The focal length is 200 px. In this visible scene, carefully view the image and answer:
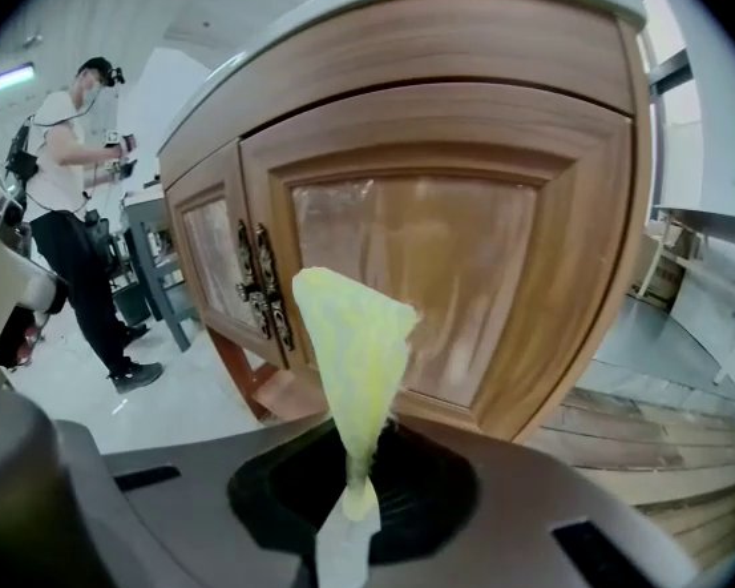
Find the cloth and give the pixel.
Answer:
(352, 354)

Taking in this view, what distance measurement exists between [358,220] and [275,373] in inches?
22.83

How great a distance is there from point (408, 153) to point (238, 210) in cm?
16.8

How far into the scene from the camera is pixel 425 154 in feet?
0.315

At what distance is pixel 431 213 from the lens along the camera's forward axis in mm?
112

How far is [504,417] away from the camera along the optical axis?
136mm

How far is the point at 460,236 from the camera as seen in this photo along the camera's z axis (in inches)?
4.31

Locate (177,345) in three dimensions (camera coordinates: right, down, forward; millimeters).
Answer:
(-1076, 271, 847)

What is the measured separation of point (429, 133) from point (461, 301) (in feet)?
0.328

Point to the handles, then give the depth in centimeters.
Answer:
(258,293), 20.3 centimeters

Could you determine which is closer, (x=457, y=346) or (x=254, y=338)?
(x=457, y=346)

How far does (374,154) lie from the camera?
107 mm

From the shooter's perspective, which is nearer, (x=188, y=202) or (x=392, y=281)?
(x=392, y=281)

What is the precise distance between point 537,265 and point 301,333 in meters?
0.210

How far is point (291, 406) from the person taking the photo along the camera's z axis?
1.526 feet

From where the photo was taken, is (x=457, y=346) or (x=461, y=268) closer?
(x=461, y=268)

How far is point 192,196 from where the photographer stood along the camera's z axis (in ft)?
0.690

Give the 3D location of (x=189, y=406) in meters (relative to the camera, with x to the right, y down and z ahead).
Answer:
(-0.689, 0.422, 0.542)

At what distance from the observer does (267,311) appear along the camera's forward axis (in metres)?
0.212
